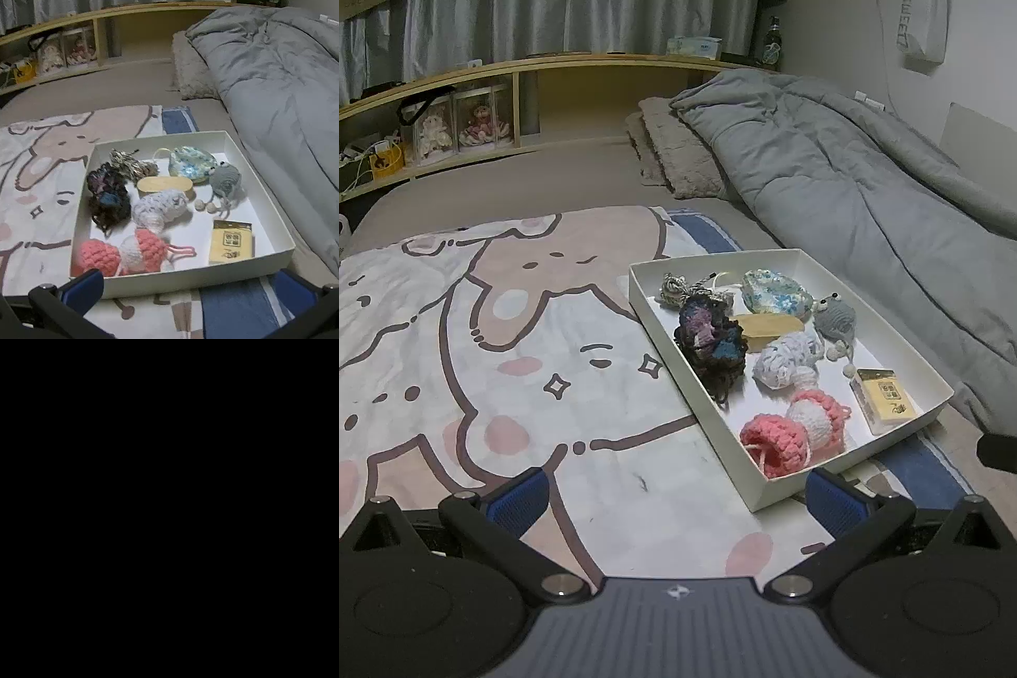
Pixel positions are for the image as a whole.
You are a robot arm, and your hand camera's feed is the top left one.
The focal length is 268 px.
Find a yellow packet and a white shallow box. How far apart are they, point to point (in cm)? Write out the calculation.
Yellow packet: pixel (230, 243), depth: about 33.2 cm
White shallow box: pixel (276, 221), depth: about 34.8 cm
Offset in the image plane: about 7.0 cm
Depth offset = 34.8 - 33.2 = 1.6 cm
Straight-line distance = sqrt(offset in the image plane^2 + depth offset^2) = sqrt(7.0^2 + 1.6^2) = 7.2 cm
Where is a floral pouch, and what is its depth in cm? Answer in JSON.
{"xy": [191, 167], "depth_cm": 46.1}
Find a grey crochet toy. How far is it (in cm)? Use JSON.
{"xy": [225, 179], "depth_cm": 41.4}
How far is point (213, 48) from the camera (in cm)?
74.4
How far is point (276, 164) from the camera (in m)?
0.487
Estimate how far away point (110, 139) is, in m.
0.604
